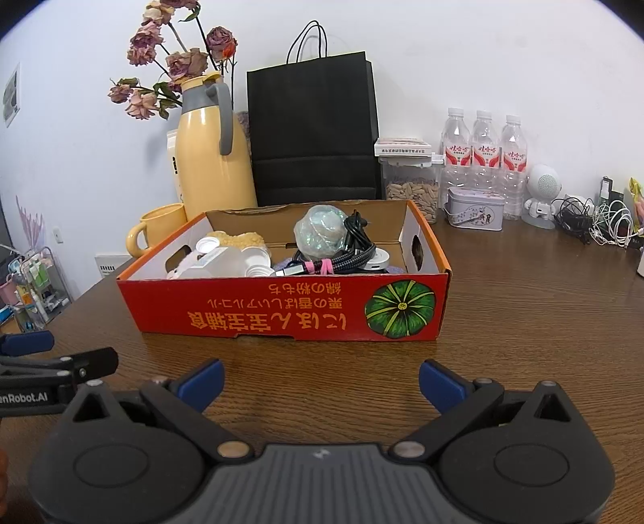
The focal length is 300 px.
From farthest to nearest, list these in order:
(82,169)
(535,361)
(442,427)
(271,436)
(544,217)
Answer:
(82,169) > (544,217) > (535,361) > (271,436) > (442,427)

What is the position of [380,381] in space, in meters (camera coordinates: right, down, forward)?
(0.046, 0.071, 0.224)

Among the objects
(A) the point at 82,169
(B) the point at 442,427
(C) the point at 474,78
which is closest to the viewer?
(B) the point at 442,427

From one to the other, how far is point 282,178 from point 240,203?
4.75 inches

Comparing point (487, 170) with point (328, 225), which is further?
point (487, 170)

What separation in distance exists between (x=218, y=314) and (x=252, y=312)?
35 millimetres

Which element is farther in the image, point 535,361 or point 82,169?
point 82,169

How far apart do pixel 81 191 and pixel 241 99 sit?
0.874m

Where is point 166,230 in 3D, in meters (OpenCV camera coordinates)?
(-0.288, -0.111, 0.493)

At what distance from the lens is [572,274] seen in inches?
13.01

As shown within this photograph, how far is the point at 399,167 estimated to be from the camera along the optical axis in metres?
0.483

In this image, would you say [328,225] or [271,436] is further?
[328,225]

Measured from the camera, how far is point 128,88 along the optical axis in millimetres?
475

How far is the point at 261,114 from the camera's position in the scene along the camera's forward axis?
518 mm

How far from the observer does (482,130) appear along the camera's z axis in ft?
1.581

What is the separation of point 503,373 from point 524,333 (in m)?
0.066

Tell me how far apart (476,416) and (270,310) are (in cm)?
20.8

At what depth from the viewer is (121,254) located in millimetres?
1007

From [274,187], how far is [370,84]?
0.285m

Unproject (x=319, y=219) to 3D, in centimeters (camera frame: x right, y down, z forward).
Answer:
(-0.2, -7.0, 28.7)

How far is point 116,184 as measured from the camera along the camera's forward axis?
0.839 meters

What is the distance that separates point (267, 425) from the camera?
7.74 inches

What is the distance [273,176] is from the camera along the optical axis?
576 mm
